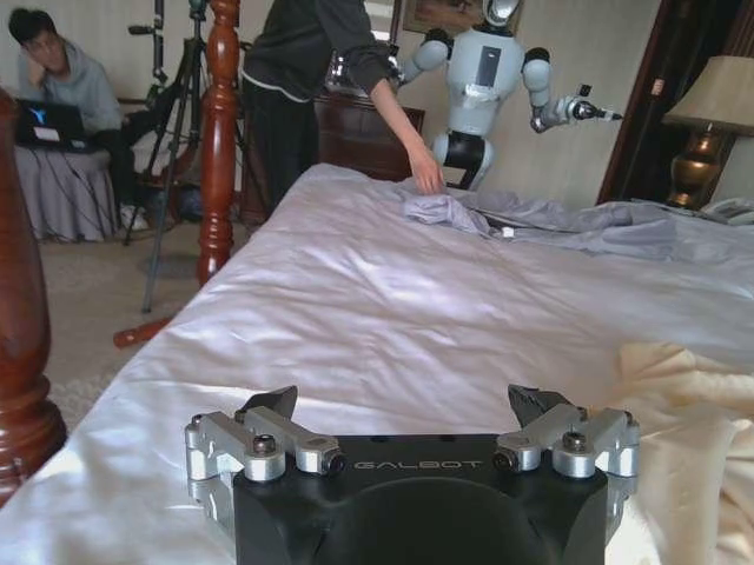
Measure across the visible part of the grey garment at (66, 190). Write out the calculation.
Actual span ≈ 43.5 cm
Opposite edges: (66, 153), (66, 240)
Span in the image = 240 − 153 = 87 px
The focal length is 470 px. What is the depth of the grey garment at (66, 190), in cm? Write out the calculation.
Distance from the camera = focal length × actual span / span in the image = 470 × 43.5 / 87 = 235.0 cm
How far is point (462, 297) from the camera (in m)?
0.70
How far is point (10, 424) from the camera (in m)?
0.49
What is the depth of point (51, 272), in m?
2.02
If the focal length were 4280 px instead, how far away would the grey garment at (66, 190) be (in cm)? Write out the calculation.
Distance from the camera = focal length × actual span / span in the image = 4280 × 43.5 / 87 = 2140.0 cm
